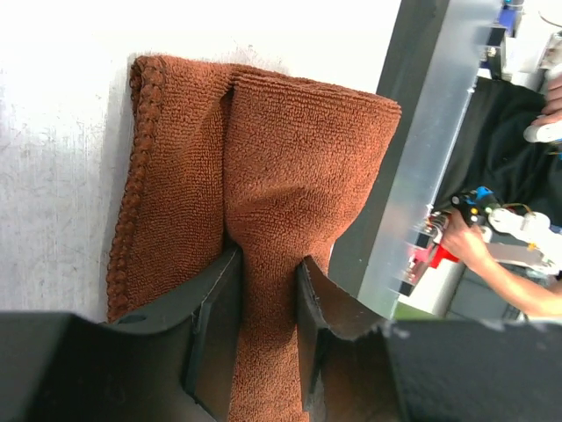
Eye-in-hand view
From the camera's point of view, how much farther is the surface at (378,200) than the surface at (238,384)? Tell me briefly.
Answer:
Roughly 23.3 centimetres.
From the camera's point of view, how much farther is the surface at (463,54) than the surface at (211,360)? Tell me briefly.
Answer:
Roughly 41.1 centimetres.
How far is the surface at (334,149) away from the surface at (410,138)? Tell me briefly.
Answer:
About 31.7 centimetres apart.
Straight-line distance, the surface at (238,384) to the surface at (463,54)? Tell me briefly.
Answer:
It's about 54.6 centimetres.
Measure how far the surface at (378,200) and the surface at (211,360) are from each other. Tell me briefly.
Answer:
They're about 31.4 centimetres apart.
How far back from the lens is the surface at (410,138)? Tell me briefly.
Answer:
Its depth is about 40.0 centimetres.
